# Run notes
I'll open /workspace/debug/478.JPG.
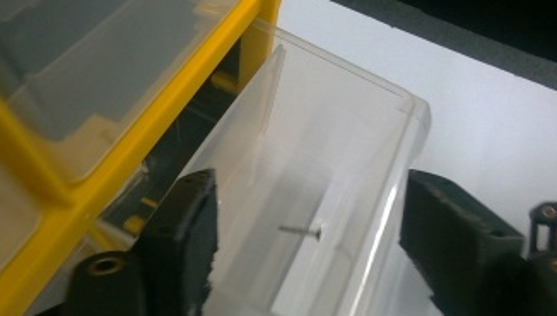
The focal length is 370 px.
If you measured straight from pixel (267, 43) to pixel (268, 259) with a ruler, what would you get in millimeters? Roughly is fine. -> roughly 127 millimeters
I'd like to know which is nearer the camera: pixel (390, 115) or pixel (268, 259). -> pixel (390, 115)
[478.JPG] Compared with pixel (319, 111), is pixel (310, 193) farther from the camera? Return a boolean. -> true
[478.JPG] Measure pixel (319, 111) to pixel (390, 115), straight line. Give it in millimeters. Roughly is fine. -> roughly 41 millimeters
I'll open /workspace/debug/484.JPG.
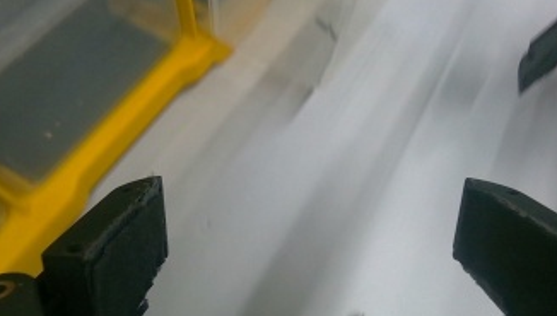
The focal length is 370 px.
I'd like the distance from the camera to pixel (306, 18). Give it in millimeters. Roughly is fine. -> roughly 265 millimeters
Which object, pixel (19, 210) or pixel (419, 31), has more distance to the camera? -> pixel (419, 31)
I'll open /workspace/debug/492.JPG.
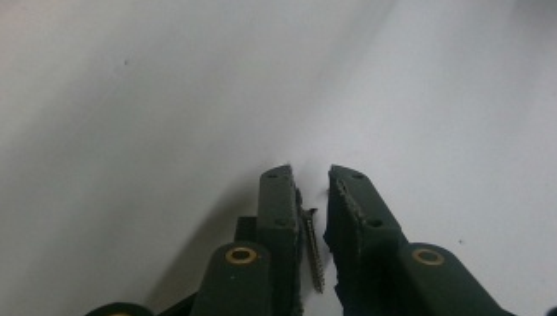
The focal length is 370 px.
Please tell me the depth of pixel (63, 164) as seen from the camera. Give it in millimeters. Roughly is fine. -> roughly 113 millimeters
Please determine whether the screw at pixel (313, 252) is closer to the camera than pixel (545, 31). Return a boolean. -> true
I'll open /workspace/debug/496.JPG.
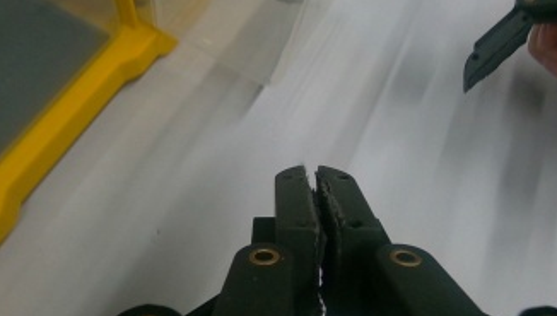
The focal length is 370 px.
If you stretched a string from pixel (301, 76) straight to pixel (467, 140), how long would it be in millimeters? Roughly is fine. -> roughly 113 millimeters
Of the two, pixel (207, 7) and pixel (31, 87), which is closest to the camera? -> pixel (31, 87)
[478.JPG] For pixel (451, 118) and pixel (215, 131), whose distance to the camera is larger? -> pixel (451, 118)
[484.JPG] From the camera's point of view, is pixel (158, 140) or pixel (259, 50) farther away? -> pixel (259, 50)
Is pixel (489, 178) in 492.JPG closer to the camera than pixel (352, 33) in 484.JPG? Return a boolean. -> true
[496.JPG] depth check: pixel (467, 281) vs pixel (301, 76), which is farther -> pixel (301, 76)
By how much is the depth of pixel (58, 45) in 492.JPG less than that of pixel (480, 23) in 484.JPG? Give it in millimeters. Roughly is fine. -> 148 millimeters
